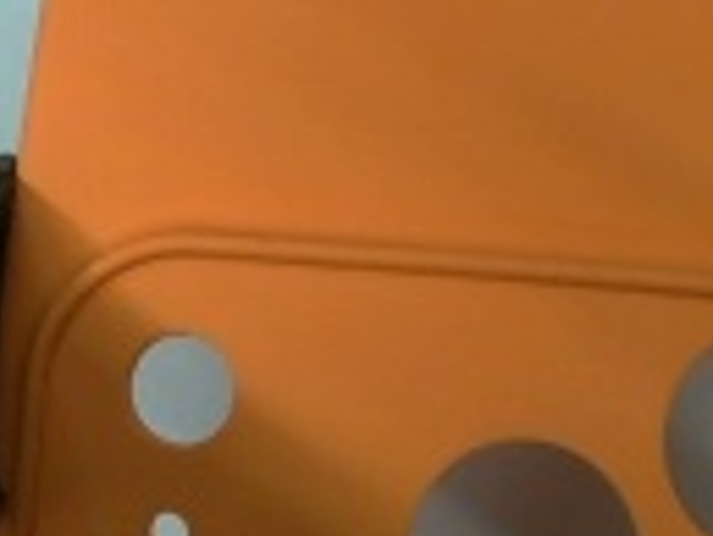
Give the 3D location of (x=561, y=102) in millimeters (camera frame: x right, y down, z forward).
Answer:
(14, -12, 83)

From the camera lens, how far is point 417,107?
8.3 cm

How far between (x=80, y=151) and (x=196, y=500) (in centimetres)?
2.6

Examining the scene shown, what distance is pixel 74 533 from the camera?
0.267 ft

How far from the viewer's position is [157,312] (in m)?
0.084

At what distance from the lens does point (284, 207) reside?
3.27 inches

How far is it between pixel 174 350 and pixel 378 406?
0.078 m

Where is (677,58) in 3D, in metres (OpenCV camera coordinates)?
(0.023, -0.015, 0.083)

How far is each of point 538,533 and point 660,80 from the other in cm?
7.6

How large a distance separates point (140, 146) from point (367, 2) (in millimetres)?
19

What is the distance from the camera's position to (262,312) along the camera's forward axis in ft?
0.270

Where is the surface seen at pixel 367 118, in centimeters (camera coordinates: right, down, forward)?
(0.1, -1.1, 8.4)

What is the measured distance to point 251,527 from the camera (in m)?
0.080

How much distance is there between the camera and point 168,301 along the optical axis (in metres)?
0.084

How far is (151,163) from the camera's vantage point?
8.4 cm

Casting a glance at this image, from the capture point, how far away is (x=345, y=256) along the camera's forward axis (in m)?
0.082
